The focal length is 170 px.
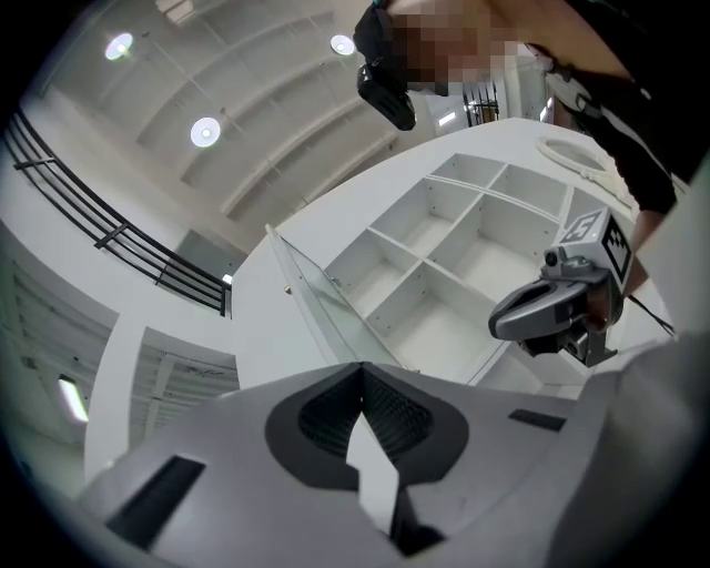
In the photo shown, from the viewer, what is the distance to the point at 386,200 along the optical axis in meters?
1.183

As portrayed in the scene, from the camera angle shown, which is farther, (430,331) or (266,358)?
(266,358)

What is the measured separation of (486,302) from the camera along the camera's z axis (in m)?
0.369

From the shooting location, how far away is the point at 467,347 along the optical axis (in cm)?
53.3

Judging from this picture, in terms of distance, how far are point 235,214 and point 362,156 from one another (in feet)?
12.367

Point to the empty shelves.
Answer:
(444, 265)

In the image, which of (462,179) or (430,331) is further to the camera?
(462,179)

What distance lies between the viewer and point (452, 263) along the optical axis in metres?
0.661

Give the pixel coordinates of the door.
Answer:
(316,298)

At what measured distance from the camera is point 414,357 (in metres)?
0.606

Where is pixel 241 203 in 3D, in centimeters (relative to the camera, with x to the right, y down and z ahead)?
(-285.0, -192.8, 335.0)

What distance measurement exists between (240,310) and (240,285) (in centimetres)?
41.5

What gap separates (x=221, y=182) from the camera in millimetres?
2807

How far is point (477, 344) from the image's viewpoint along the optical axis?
0.519 metres

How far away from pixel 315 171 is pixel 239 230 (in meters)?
2.472

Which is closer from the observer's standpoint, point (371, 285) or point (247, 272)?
point (371, 285)

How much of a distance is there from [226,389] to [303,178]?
4.657 metres

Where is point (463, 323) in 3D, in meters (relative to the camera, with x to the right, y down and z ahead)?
(0.404, 0.158, 0.580)

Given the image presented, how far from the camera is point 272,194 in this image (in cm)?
365.0
